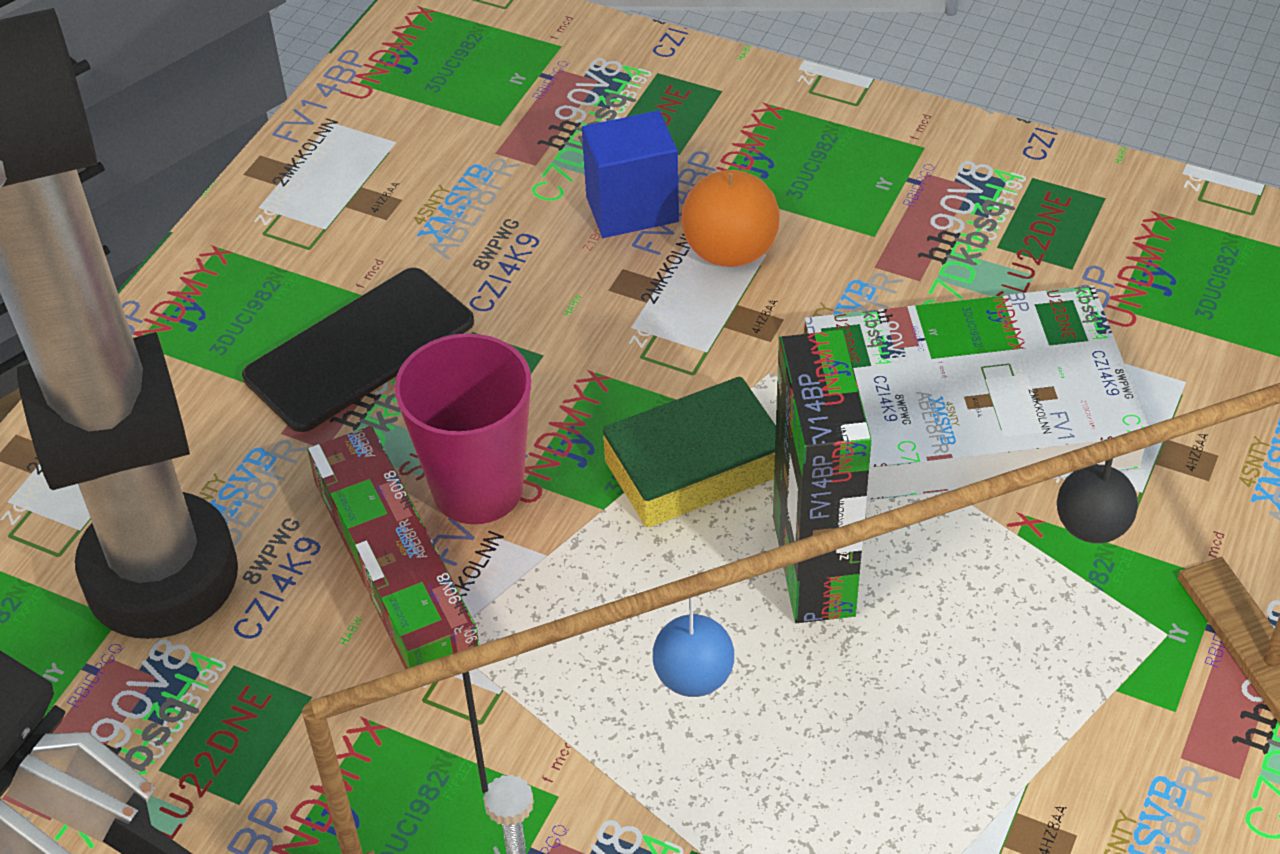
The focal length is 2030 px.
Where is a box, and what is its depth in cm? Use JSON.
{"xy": [391, 549], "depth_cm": 125.6}
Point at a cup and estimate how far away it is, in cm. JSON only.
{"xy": [467, 401], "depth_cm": 131.8}
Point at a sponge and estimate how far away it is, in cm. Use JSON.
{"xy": [692, 451], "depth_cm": 130.5}
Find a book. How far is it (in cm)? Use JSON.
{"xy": [985, 386], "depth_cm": 133.4}
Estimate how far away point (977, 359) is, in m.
1.350
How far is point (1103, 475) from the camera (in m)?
0.996
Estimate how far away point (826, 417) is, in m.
1.140
